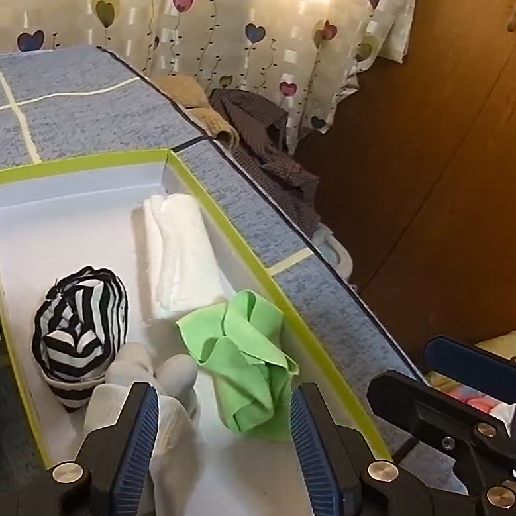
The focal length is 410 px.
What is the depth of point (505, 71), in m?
0.593
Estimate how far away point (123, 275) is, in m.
0.263
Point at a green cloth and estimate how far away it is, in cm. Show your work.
Location: (232, 338)
Edges: (222, 303), (282, 440)
Apparent size = √((282 − 222)² + (440 − 303)²) = 150 px
Physical size ≈ 8.1 cm
Depth = focal length × physical size / apparent size = 410 × 8.1 / 150 = 22.1 cm
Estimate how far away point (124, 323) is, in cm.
21.7
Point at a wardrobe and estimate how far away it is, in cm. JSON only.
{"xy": [482, 167], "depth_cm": 72.3}
